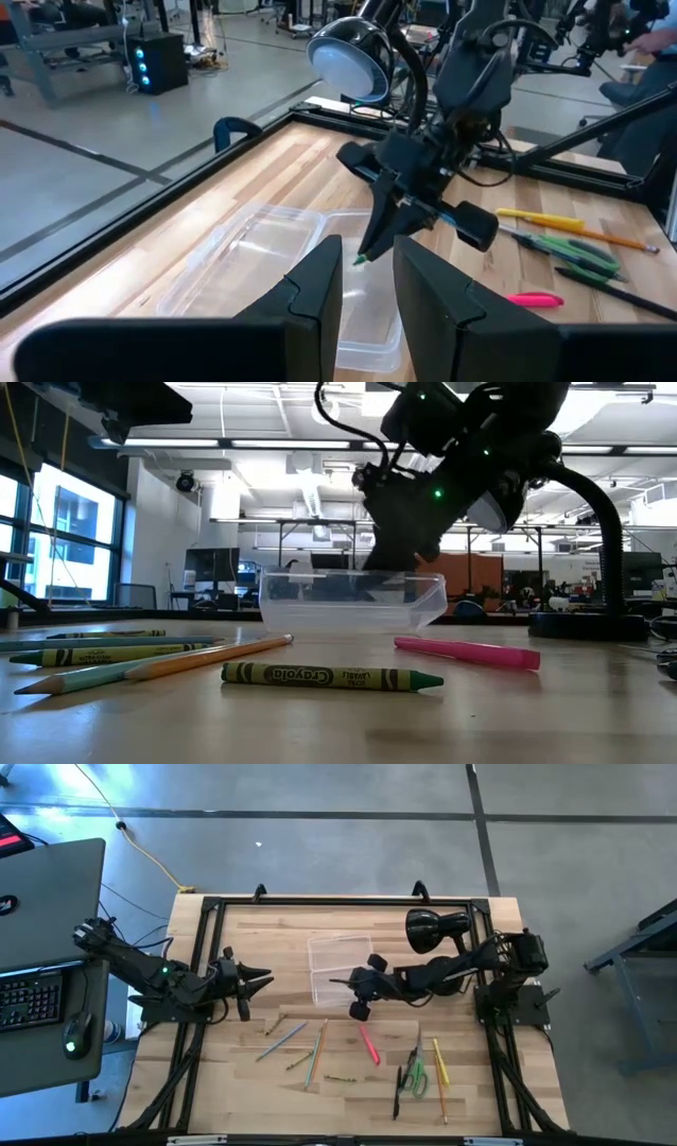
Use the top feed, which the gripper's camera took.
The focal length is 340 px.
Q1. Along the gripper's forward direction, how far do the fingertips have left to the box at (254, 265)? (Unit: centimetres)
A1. 27.5 cm

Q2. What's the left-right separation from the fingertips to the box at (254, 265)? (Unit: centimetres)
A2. 11.9 cm to the left

